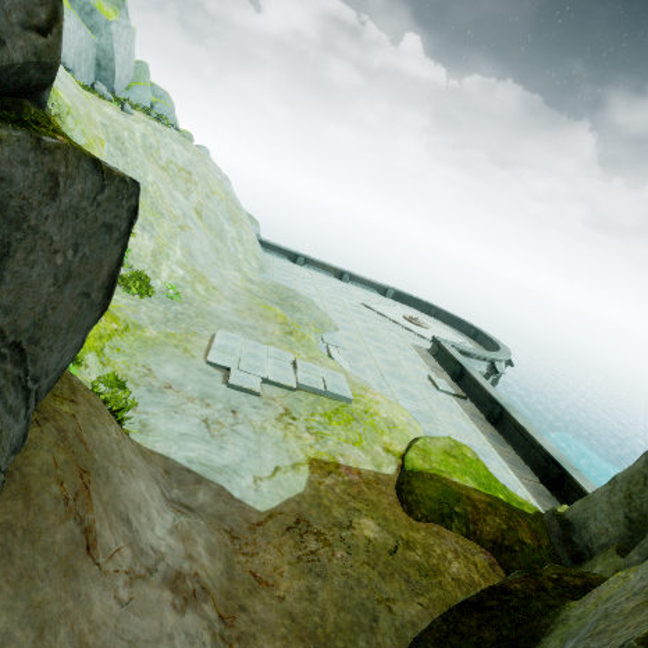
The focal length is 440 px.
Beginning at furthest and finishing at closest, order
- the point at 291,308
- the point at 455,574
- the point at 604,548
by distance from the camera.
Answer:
the point at 291,308 > the point at 604,548 > the point at 455,574

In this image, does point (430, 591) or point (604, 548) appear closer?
point (430, 591)

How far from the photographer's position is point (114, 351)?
964 centimetres

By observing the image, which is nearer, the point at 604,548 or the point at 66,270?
the point at 66,270

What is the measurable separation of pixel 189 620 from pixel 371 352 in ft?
52.3

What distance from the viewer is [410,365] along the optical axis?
794 inches

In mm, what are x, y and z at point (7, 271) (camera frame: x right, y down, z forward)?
(-1517, -245, 2086)

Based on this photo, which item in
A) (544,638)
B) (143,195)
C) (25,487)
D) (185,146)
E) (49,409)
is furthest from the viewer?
(185,146)

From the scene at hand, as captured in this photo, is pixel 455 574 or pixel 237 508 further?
pixel 455 574

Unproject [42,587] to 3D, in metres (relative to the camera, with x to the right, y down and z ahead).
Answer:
(-1.98, 1.85, 2.95)

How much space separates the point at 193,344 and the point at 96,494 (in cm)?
828

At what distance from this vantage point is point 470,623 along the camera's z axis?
15.2ft

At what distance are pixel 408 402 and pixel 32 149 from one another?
1472 cm

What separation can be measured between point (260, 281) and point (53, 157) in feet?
66.9

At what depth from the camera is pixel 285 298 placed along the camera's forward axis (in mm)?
20464

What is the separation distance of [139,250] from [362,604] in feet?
41.3

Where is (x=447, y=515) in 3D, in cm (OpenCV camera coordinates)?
(239, 376, 863)

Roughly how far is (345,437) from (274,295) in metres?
11.1

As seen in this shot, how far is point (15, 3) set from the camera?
169 centimetres

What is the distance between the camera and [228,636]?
179 inches

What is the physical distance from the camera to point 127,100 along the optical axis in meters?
25.8

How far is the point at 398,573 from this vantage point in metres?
6.78

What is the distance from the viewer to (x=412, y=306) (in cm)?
3525
